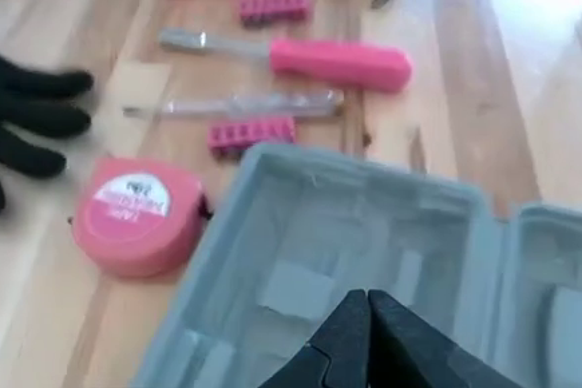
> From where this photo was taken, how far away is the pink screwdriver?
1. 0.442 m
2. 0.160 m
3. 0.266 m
3.
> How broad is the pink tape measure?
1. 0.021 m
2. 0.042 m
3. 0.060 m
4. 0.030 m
3.
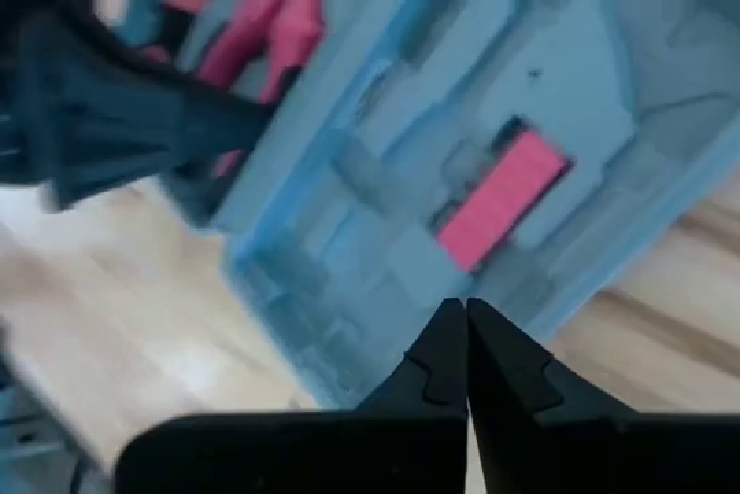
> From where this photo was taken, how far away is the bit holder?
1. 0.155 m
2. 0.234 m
1.
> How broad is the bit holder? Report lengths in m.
0.020 m.
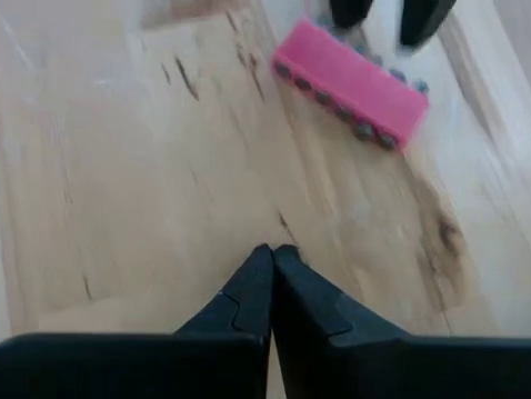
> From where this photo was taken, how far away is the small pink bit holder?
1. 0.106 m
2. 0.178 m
1.
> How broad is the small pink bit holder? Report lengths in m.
0.019 m.
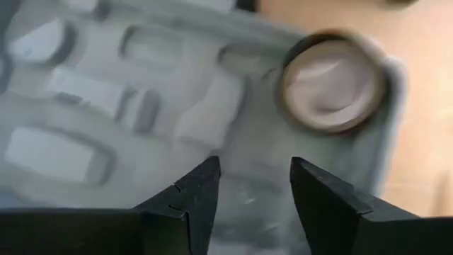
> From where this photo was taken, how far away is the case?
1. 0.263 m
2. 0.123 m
2.
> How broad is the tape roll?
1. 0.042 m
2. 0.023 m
1.
